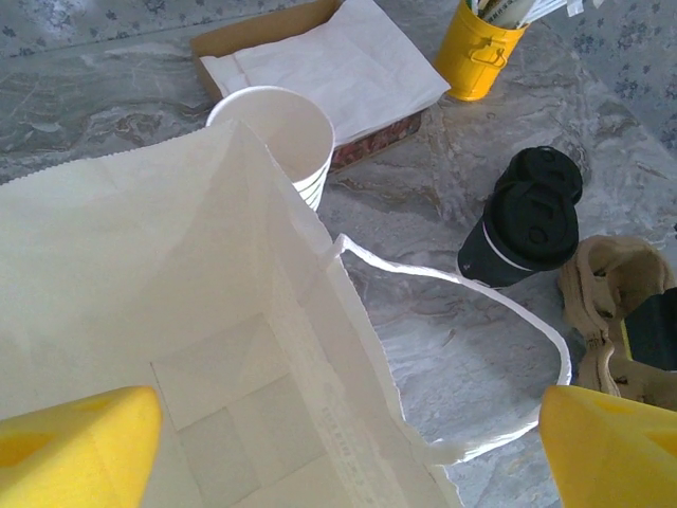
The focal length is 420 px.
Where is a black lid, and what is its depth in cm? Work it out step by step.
Position in the image: (530, 219)
Opposite edges: (487, 226), (577, 226)
Size in pixels = 577 - 487 = 90 px
Actual size ≈ 8.0 cm
Distance from the camera = focal length * actual size / size in pixels = 420 * 8.0 / 90 = 37.3 cm
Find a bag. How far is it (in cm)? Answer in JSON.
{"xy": [170, 267], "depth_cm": 24.2}
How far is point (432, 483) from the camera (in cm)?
13.5
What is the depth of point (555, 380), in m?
0.432
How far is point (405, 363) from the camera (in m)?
0.415
